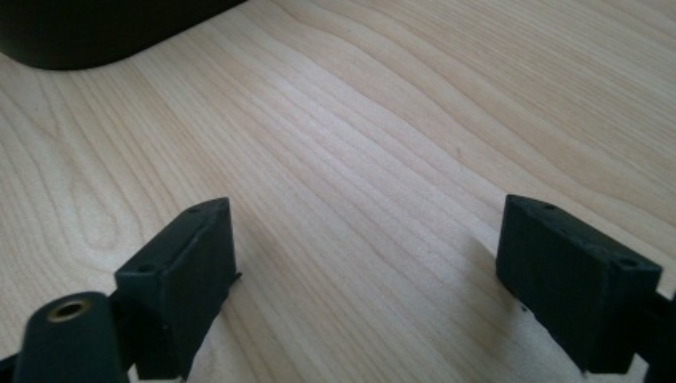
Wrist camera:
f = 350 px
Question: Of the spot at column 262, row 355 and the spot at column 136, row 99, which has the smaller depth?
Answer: spot at column 262, row 355

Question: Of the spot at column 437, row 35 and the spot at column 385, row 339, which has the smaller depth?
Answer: spot at column 385, row 339

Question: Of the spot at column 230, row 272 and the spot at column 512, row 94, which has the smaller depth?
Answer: spot at column 230, row 272

